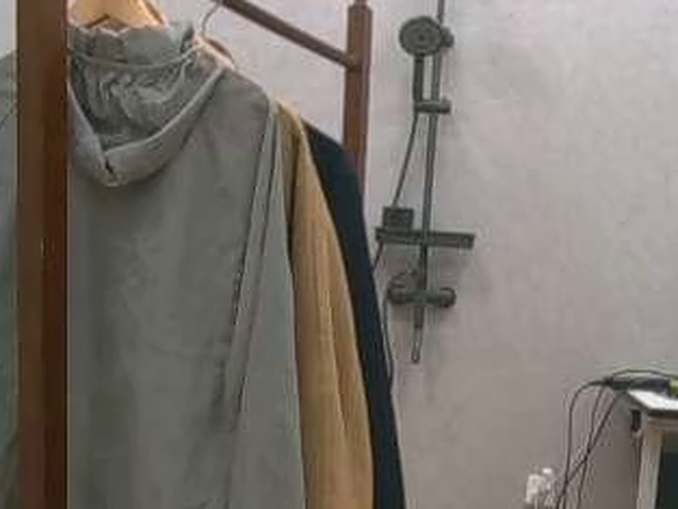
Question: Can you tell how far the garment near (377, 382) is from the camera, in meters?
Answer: 1.1 metres

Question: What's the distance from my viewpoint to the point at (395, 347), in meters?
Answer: 2.4 metres

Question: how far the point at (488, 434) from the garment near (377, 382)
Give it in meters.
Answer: 1.4 metres

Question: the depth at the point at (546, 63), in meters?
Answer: 2.4 metres

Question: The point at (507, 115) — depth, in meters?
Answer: 2.5 metres

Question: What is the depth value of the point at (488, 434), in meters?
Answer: 2.4 metres

